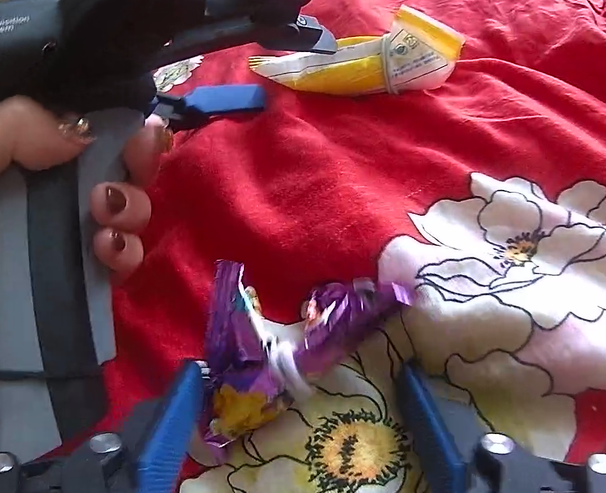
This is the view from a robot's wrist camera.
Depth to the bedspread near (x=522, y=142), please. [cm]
14.5 centimetres

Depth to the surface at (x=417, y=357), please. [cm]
10.7 centimetres

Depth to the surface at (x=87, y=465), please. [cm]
6.2 centimetres

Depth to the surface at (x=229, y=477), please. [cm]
10.4 centimetres

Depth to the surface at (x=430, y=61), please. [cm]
17.0 centimetres

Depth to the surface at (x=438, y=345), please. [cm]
10.5 centimetres

